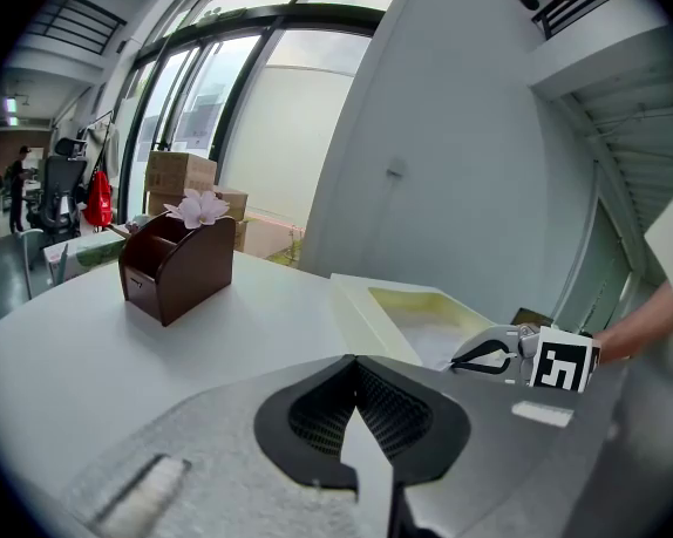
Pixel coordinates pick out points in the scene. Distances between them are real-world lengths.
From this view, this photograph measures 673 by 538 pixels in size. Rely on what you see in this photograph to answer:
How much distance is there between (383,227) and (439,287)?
20.18 inches

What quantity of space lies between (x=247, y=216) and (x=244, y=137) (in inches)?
25.24

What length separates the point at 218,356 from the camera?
165 millimetres

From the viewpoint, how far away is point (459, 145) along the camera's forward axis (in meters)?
0.745

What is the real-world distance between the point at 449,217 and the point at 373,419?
1.069 meters

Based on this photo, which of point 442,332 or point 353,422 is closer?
point 353,422

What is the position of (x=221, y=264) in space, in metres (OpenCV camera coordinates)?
(-0.189, -0.008, 0.265)

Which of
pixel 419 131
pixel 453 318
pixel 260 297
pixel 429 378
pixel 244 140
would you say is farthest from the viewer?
pixel 244 140

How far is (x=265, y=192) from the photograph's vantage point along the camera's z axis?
1262 millimetres

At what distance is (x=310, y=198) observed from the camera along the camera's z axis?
1.227m

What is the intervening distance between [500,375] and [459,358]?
0.067m

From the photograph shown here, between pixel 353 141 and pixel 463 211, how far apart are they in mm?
728

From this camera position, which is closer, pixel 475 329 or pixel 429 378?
pixel 429 378

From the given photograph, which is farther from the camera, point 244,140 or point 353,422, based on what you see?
point 244,140

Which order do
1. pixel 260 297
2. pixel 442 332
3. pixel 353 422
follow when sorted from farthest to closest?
1. pixel 442 332
2. pixel 260 297
3. pixel 353 422

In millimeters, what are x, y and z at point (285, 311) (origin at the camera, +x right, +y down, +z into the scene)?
(-84, 69, 284)

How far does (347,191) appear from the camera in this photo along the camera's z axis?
2.924 feet

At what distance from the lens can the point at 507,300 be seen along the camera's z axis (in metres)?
0.967

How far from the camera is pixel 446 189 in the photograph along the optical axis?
32.57 inches

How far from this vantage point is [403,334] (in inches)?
11.61

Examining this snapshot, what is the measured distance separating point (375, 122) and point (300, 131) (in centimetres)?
60.7

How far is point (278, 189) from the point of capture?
4.074 feet

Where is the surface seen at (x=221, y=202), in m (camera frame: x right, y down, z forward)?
(-0.188, -0.108, 0.254)
